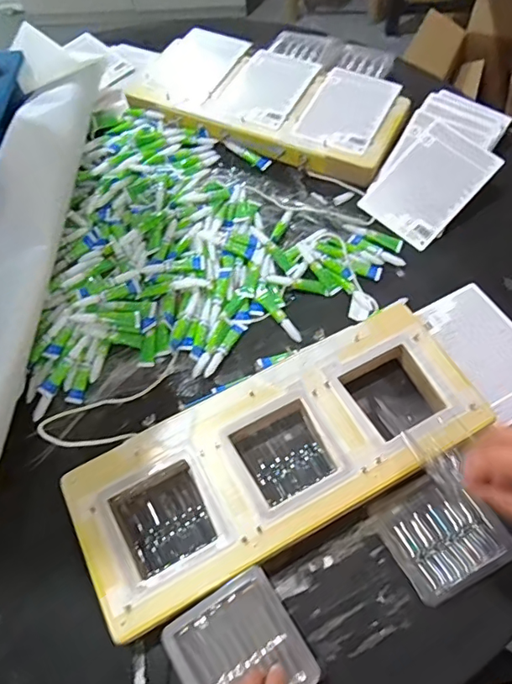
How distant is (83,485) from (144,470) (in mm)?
61

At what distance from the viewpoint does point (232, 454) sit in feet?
1.684

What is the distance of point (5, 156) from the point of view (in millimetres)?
606

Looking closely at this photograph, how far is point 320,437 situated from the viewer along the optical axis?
52.1 cm

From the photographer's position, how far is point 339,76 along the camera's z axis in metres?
0.779

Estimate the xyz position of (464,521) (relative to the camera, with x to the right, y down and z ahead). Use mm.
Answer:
(206, 177, 492)

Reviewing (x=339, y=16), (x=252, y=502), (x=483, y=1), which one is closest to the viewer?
(x=252, y=502)

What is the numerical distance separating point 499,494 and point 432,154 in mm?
513

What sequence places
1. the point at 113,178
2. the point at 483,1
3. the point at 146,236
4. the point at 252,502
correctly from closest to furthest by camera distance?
the point at 252,502, the point at 146,236, the point at 113,178, the point at 483,1

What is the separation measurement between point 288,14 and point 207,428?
2470 millimetres

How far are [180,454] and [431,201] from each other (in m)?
0.475

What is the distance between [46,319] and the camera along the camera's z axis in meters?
0.613

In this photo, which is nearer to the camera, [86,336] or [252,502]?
[252,502]

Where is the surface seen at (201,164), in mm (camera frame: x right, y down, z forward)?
(-82, -268, 754)

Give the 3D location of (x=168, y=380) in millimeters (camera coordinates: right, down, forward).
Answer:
(-105, 46, 600)

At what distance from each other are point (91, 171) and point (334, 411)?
511 mm

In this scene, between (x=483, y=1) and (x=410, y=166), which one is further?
(x=483, y=1)

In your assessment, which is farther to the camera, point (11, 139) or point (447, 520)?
point (11, 139)

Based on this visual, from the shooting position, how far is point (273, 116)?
2.487 feet

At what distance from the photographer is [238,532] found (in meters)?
0.476

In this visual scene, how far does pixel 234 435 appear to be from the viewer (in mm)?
523

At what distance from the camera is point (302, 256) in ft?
2.148

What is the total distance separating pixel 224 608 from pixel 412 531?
0.197 m
